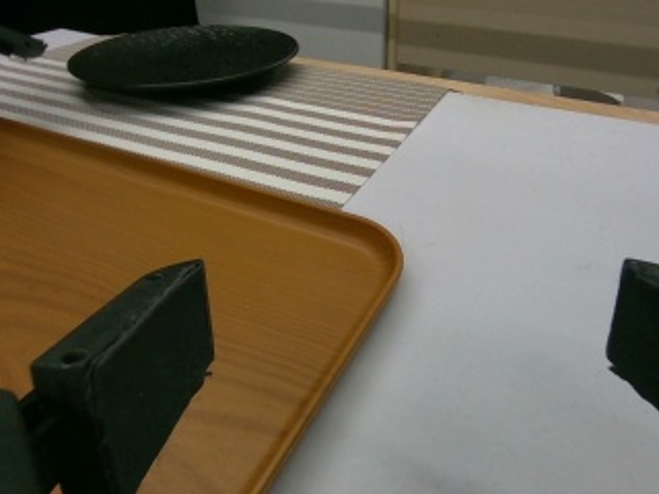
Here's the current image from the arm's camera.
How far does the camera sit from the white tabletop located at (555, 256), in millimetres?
213 millimetres
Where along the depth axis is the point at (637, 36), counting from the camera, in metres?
1.092 metres
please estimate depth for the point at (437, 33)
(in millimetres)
1350 millimetres
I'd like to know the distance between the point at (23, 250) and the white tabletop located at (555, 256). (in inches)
10.2 inches
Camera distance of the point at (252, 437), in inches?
5.8 inches
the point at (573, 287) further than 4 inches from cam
yes
